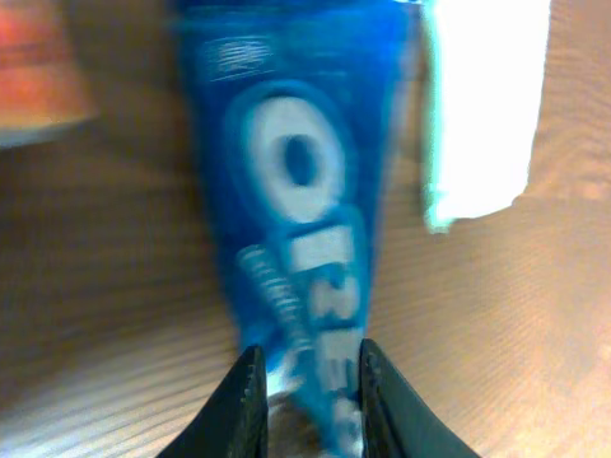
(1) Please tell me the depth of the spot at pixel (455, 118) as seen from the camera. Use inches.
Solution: ~7.3 inches
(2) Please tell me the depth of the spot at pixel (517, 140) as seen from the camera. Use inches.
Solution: ~8.1 inches
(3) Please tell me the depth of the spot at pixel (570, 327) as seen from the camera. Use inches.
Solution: ~14.4 inches
